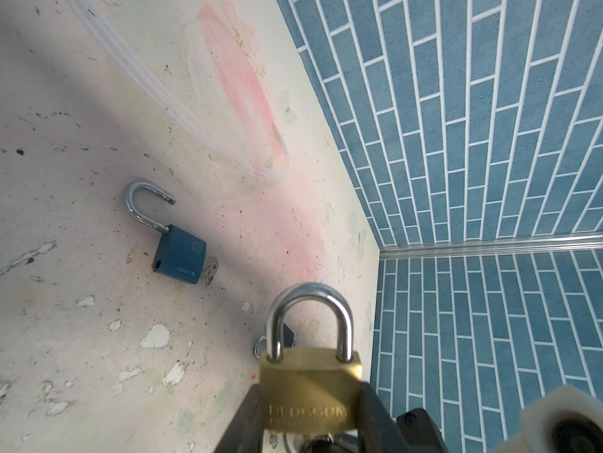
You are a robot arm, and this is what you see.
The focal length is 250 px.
- From where the camera stands, is point (x=219, y=368) or point (x=48, y=280) closer?
= point (x=48, y=280)
- Estimate the distance between the camera and point (x=116, y=392). In cm, please.
= 16.8
- What's the depth of point (x=327, y=254) in this frame, in cm?
= 48.4
- How far from point (x=370, y=156) is point (x=327, y=254), in cm?
= 27.7
- Could you estimate how far point (x=370, y=156) is from the camera, in cm?
= 62.5
- Taking 70 cm as the threshold, is point (x=239, y=146) beyond it from the camera?
= Nope
- Depth estimate for point (x=87, y=274), please. In cm, please.
= 16.5
- Q: distance between point (x=239, y=146) and point (x=116, y=392), in cm?
= 23.9
